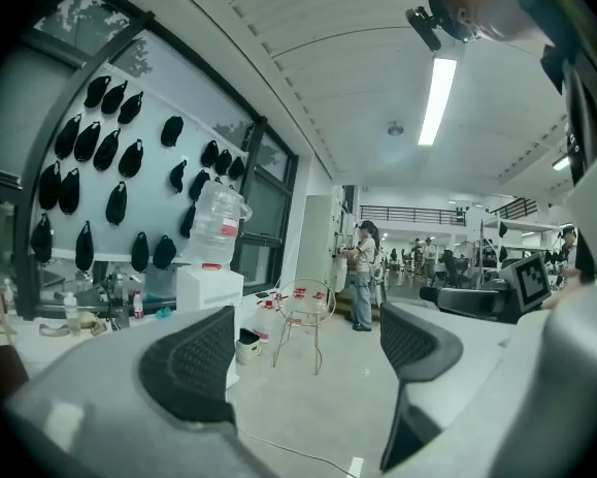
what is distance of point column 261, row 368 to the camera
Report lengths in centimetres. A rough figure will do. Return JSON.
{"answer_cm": 112}
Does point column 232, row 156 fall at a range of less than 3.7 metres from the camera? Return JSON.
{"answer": true}
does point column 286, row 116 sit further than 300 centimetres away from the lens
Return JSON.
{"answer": false}
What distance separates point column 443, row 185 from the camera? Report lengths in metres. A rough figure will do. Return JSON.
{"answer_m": 2.70}
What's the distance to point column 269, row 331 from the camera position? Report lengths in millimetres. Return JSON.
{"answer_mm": 1291}
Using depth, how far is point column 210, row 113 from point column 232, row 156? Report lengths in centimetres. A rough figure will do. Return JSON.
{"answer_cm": 50}
